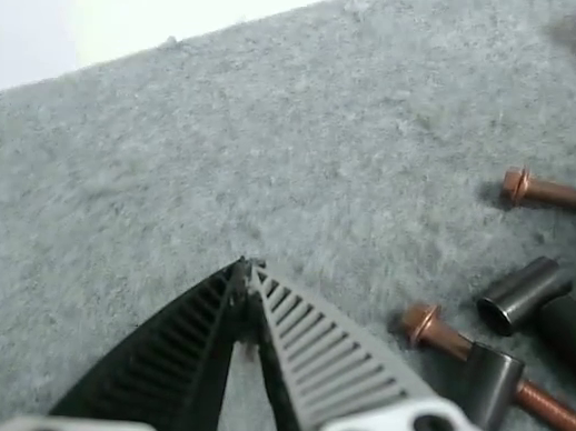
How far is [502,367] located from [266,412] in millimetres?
88

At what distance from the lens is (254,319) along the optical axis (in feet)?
0.399

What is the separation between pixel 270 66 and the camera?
37.0 cm

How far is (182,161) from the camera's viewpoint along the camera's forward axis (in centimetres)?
31.1

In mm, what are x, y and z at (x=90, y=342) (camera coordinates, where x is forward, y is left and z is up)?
(232, 92, -59)

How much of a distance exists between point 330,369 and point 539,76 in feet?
0.925

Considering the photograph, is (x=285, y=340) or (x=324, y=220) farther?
(x=324, y=220)

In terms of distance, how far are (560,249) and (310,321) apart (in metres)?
0.164

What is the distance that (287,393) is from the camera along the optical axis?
0.090 meters

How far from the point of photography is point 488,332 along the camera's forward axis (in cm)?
20.4

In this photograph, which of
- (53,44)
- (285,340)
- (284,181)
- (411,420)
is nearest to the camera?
(411,420)

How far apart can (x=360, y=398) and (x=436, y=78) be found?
11.01 inches

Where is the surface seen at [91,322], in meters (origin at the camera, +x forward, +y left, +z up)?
(0.240, 0.094, -0.051)

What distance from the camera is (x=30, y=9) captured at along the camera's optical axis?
38.1 centimetres

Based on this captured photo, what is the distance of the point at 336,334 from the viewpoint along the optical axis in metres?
0.102

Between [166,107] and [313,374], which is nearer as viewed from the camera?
[313,374]

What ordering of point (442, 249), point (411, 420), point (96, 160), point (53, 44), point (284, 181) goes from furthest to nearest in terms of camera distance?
point (53, 44) → point (96, 160) → point (284, 181) → point (442, 249) → point (411, 420)

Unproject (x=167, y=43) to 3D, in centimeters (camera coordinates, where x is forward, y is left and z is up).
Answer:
(42.2, 10.3, 14.7)

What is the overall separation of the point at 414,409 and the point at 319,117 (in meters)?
0.256

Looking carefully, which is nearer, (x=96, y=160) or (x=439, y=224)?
(x=439, y=224)

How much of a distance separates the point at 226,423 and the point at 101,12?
1.108 feet

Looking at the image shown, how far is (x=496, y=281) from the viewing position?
21.9 centimetres

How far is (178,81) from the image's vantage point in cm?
37.8
